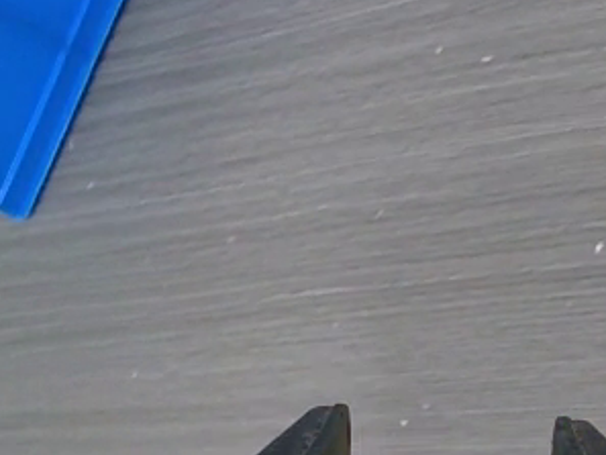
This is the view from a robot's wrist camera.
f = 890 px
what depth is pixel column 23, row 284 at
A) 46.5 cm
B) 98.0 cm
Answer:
A
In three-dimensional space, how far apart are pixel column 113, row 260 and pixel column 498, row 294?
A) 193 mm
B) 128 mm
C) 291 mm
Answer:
A
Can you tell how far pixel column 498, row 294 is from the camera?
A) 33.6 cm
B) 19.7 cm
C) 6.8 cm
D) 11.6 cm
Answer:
A
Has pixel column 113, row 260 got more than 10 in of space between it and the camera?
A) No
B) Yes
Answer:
B
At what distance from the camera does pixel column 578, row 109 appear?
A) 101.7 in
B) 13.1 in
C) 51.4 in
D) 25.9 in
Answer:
B
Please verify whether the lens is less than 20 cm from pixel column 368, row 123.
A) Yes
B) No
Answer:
B
